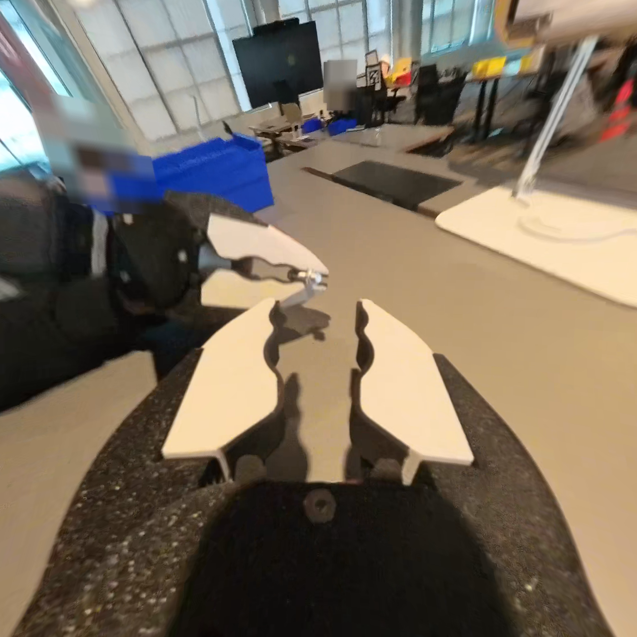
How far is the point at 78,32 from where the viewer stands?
3.981 meters

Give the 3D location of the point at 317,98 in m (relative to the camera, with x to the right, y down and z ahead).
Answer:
(-0.020, -3.822, 4.633)

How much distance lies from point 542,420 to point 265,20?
750.1cm

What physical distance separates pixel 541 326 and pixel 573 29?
0.271 metres

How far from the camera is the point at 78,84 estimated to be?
3876 mm

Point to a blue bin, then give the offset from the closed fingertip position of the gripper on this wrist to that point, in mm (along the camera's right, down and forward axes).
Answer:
[213,172], offset (-167, -223, 285)

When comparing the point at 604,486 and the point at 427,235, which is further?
the point at 427,235

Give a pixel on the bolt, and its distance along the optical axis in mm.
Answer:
[308, 275], 184 mm

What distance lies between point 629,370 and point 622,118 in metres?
3.459

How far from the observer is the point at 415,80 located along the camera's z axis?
3250 millimetres

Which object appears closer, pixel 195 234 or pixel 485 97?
pixel 195 234

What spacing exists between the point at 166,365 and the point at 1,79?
5684 millimetres

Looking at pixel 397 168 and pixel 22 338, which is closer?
pixel 22 338

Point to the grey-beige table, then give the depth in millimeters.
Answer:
(431, 310), 240 millimeters

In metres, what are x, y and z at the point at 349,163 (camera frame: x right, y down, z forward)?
(0.070, -0.348, 0.598)

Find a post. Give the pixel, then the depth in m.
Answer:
(555,118), 0.293 m

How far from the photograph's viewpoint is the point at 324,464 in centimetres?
16.6

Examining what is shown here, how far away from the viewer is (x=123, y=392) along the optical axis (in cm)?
24.3

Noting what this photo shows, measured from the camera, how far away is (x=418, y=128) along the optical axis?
2.501 m

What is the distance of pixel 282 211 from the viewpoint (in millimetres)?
477

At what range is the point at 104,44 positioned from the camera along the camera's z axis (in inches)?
171.44
